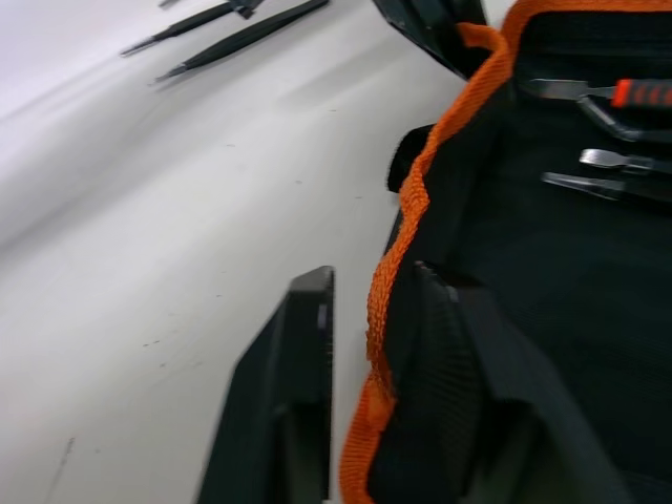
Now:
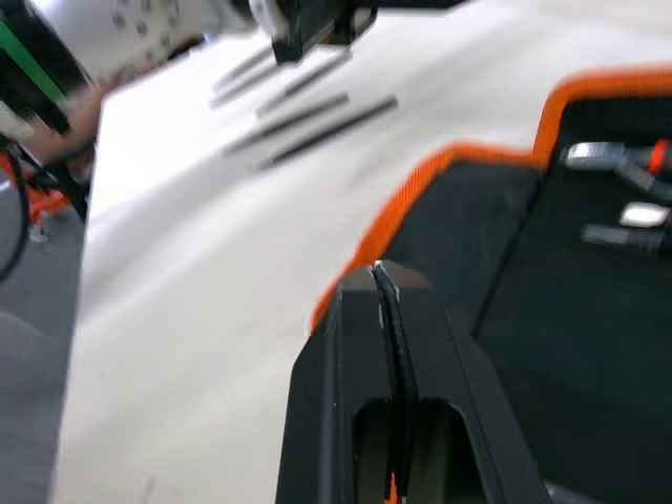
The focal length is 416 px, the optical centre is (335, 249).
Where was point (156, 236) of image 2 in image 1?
[45, 163]
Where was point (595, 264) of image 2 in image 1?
[554, 206]
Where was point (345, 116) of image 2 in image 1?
[274, 12]
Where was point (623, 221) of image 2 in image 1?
[582, 161]
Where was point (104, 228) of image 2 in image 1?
out of view
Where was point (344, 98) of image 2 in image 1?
out of view
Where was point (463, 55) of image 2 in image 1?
out of view
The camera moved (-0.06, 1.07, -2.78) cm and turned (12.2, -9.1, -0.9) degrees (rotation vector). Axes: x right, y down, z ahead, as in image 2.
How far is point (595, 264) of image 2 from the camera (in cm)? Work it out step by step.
Same point in image 1: (554, 206)
Lens distortion: small
Without the rotation = (554, 206) rotated by (-12.2, 9.1, 0.9) degrees = (648, 300)
Shift in x = 648 − 595 = 53 px
Pixels from centre = 648 − 335 = 313 px
Depth = (focal length × move right − pixels from centre × move ahead) ÷ shift = (416 × (-0.06) − 313 × (-2.78)) ÷ 53 = (-24.96 − (-870.14)) ÷ 53 = 845.18 ÷ 53 = 15.9 cm
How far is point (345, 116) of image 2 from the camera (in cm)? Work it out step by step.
Same point in image 1: (274, 12)
Lens distortion: small
Without the rotation = (274, 12) rotated by (-12.2, 9.1, 0.9) degrees = (346, 119)
Shift in y = 119 − 116 = 3 px, too small to triangulate
Estimated depth ≈ 33.7 cm
